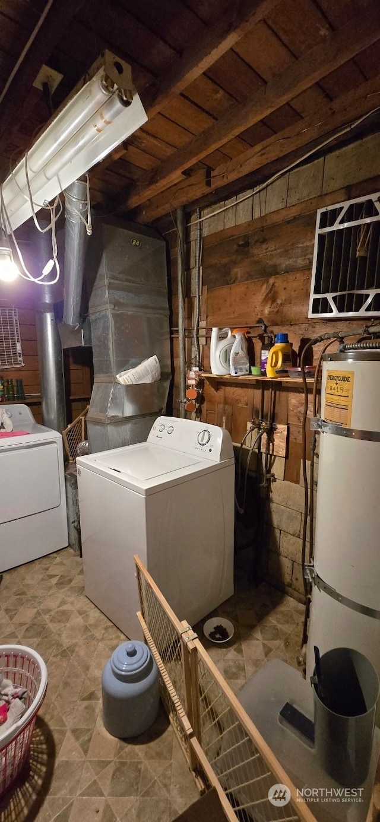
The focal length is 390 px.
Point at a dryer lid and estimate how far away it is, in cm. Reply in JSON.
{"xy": [145, 461], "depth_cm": 172.0}
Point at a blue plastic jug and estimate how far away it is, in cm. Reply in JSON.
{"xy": [130, 691], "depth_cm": 124.5}
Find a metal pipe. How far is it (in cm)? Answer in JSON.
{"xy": [49, 340], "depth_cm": 240.7}
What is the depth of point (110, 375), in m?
2.055
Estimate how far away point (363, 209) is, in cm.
142.6
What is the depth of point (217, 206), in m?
1.969
